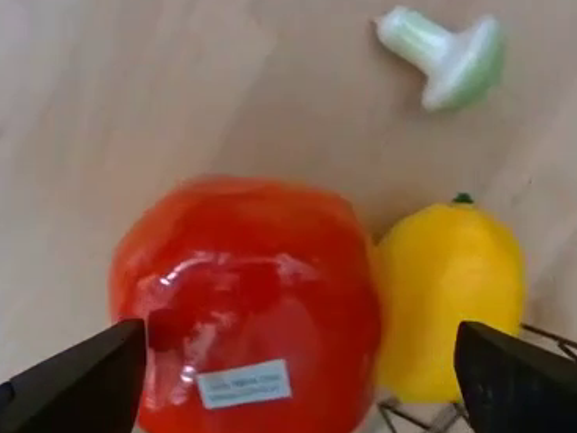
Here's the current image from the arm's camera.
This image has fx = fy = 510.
my fingertips and the yellow lemon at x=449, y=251: how far apart?
Options: 28cm | 7cm | 14cm | 3cm
7cm
Along the approach direction, how far is the small mushroom past the fingertips?
Options: 26cm | 6cm | 10cm | 16cm
6cm
Operator here: in the gripper camera, should I jog up or down to aim at the small mushroom?
Options: up | down
up
Which way should the end effector shift to line up with the small mushroom, left or right?
Options: right | left
right
